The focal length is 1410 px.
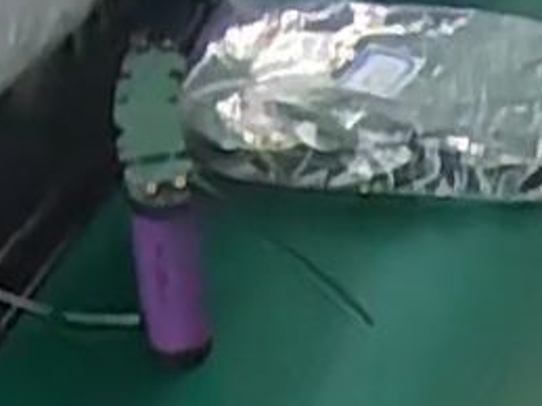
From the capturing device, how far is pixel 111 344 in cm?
54.1

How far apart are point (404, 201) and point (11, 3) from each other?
0.18 m

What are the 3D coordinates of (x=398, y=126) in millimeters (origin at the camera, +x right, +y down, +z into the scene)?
(55, -33, 607)

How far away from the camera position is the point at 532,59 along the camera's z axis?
663 mm

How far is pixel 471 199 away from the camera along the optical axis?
57.8cm

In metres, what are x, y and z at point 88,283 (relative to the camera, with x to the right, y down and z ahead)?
(-0.072, 0.032, 0.573)

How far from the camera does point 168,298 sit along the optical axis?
506 mm

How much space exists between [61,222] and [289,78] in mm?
128

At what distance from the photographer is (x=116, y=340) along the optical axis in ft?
1.78

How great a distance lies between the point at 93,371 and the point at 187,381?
35 millimetres

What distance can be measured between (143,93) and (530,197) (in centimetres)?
16.3

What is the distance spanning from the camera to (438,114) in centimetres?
61.9

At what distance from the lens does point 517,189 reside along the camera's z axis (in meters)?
0.58

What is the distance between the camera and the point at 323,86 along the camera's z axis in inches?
24.90

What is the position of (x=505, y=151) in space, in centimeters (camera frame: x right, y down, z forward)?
(9.9, -2.1, 58.9)

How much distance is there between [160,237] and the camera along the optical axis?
1.629 ft

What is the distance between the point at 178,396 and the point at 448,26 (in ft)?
0.81
